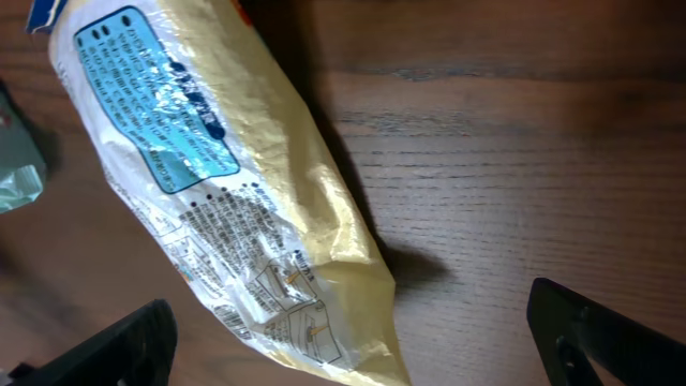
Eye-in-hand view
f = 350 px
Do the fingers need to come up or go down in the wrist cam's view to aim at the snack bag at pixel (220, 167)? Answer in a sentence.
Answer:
Go up to aim at the snack bag at pixel (220, 167).
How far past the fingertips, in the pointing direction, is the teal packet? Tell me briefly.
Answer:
Still 13.2 cm.
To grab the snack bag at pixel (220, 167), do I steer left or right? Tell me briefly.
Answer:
The snack bag at pixel (220, 167)? left.
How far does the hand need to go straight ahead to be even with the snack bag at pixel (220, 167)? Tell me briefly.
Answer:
Around 4.6 cm to go.
